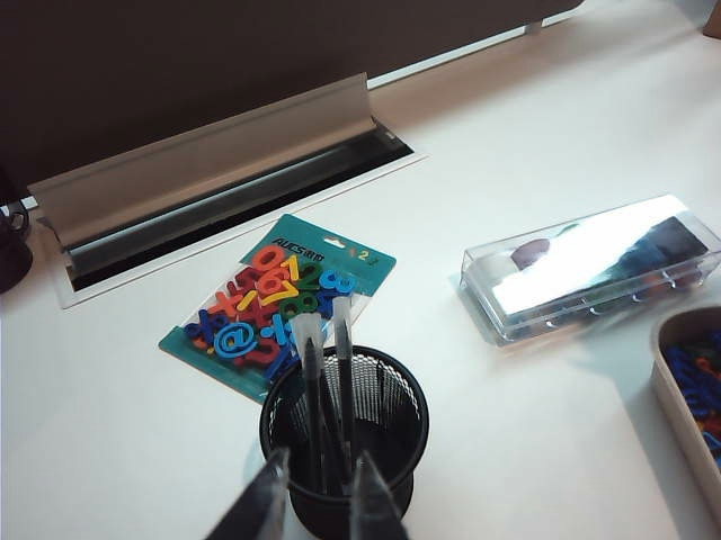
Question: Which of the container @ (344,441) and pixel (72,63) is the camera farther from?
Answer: Farther: pixel (72,63)

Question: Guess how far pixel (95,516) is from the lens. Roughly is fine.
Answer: Approximately 34 cm.

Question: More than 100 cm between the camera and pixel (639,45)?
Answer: No

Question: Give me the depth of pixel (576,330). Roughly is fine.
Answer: Roughly 42 cm from the viewpoint.

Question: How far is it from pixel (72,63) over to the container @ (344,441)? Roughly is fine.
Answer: Around 40 cm.

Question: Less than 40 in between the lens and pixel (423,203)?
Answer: Yes

